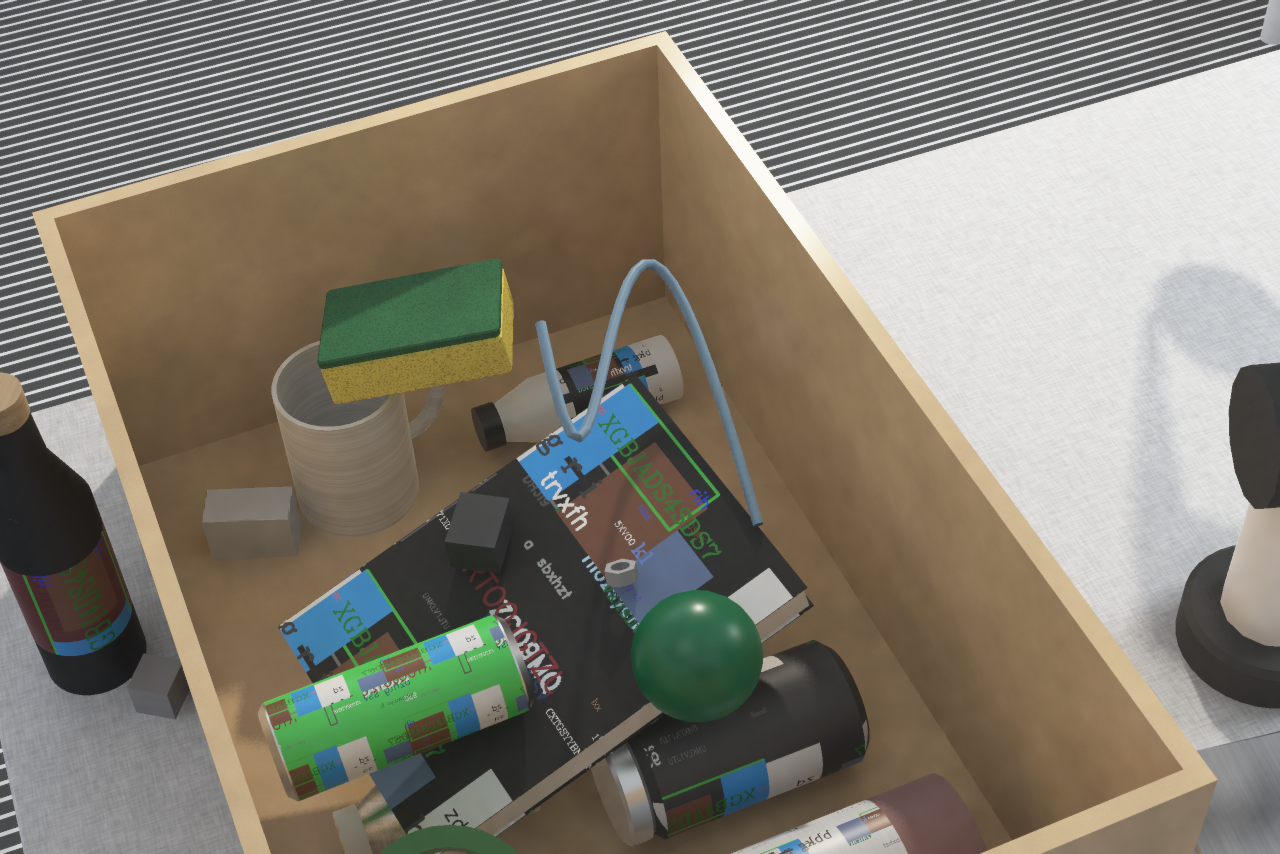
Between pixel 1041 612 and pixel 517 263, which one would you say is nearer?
pixel 1041 612

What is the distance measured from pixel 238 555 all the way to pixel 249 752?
0.15 meters

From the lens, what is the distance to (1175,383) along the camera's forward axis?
1322mm

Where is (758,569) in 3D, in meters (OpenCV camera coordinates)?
(0.063, 0.076, 1.051)

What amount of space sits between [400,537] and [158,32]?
62.52 inches

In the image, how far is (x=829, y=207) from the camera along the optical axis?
4.766ft

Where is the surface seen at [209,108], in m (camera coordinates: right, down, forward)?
(-0.550, -0.407, 2.524)

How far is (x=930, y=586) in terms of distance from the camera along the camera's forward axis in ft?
3.56

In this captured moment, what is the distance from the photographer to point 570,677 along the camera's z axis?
104.6 cm

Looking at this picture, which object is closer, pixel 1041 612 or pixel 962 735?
pixel 1041 612

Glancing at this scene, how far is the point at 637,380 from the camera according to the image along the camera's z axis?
111.9 cm

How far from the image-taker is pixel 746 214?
1.17 metres

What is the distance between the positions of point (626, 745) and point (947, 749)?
7.79 inches

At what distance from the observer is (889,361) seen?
3.409 ft

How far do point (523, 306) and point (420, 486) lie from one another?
0.489ft

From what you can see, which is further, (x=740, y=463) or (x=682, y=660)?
(x=740, y=463)

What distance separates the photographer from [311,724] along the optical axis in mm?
983
